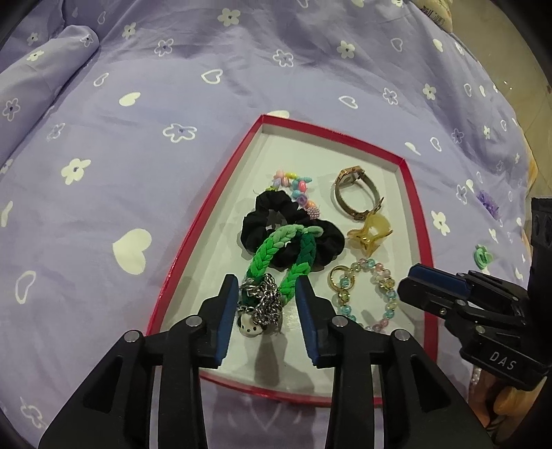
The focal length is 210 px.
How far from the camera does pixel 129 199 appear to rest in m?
0.171

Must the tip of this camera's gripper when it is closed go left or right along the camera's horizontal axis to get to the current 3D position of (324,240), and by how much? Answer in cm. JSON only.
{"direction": "right", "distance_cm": 4.7}

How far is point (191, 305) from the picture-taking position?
144 mm

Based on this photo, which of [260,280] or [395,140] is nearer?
[260,280]

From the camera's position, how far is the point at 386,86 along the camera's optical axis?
33.9 cm

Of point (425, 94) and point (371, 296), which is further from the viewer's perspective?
point (425, 94)

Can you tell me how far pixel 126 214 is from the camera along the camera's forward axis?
0.163 meters

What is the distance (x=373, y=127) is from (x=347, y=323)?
0.336 meters

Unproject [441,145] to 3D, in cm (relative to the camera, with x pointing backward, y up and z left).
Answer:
(-34.7, 19.1, -41.4)

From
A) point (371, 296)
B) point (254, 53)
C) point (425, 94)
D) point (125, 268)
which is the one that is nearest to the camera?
point (125, 268)

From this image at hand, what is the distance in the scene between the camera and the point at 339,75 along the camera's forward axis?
329 millimetres

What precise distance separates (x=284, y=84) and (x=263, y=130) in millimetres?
119

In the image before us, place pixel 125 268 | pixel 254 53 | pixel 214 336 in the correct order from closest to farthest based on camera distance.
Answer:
pixel 214 336 < pixel 125 268 < pixel 254 53

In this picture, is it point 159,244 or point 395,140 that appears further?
point 395,140

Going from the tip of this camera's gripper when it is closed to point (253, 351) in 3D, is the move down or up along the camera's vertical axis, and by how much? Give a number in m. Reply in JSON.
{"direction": "down", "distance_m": 0.052}

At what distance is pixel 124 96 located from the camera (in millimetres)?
243

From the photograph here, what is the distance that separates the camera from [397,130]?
0.313 meters

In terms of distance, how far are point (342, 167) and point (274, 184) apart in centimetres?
10.1

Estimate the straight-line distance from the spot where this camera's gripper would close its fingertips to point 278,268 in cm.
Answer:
4.0

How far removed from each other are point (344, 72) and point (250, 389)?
498 millimetres

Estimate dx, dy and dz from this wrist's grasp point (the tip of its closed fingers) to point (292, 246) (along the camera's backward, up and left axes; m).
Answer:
(-0.029, 0.020, -0.020)

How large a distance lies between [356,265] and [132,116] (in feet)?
1.088

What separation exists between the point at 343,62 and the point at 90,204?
1.585ft

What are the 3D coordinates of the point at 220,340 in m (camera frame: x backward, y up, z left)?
(-0.074, -0.044, 0.018)

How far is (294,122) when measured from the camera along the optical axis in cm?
25.8

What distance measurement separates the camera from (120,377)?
1.71 inches

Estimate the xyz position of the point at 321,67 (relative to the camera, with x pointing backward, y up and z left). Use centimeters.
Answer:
(-32.3, 31.3, -10.9)
